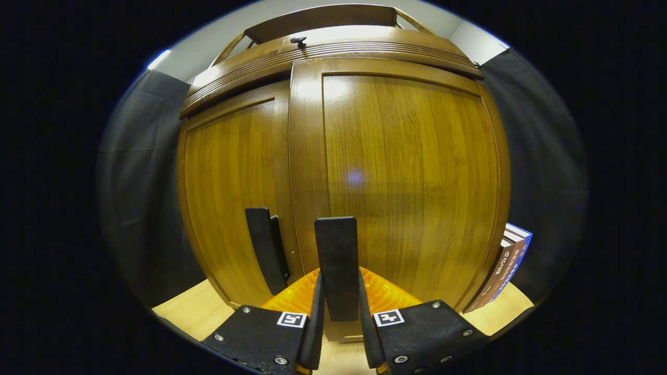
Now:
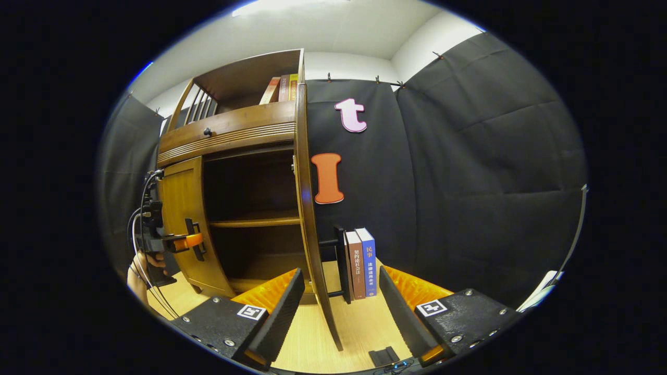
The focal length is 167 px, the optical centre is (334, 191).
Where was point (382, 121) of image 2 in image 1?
hidden
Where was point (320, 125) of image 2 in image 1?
hidden
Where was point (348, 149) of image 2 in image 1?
hidden
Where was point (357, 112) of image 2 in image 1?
hidden
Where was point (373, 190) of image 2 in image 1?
hidden
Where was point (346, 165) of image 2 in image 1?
hidden
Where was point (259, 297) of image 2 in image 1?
on the gripper
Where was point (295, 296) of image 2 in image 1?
on the gripper
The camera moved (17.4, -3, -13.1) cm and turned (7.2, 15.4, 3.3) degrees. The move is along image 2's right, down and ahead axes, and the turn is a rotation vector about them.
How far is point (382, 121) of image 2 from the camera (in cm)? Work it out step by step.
Same point in image 1: hidden, so can't triangulate
Depth by eye ≈ 106.8 cm
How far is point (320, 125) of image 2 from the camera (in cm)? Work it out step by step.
Same point in image 1: hidden, so can't triangulate
Depth by eye ≈ 100.5 cm
